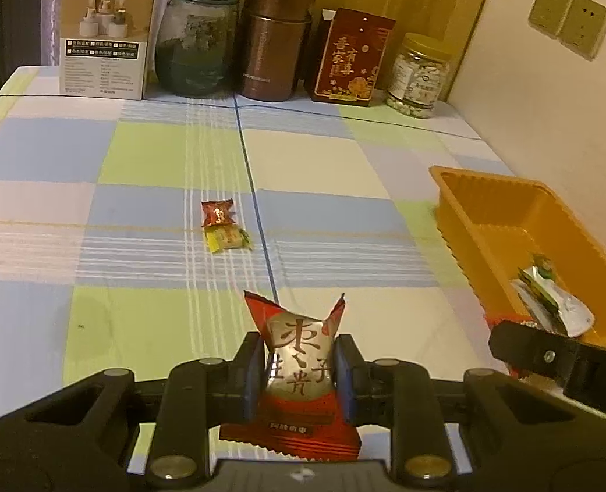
Q: Depth to the point at (146, 185), please. (Unit: centimeters) Reply in plain English.
A: 45.1 cm, roughly.
Q: how far away is the point at (406, 160) from the camera in this shot
(Unit: centimeters) Reply in plain English.
A: Looks like 62.3 cm.
Q: Pick the nearer of the point at (584, 235) and the point at (166, 459). Reply in plain English.
A: The point at (166, 459), I think.
Q: Work out how far the point at (461, 41) is from the camera's viewpoint. (Unit: centimeters) Reply in plain English.
A: The point at (461, 41) sits about 77.0 cm away.
Q: What is the Euclidean distance between the point at (461, 41) and the point at (146, 185) in centimeters? Reply in plain English.
A: Best guess: 68.0 cm.
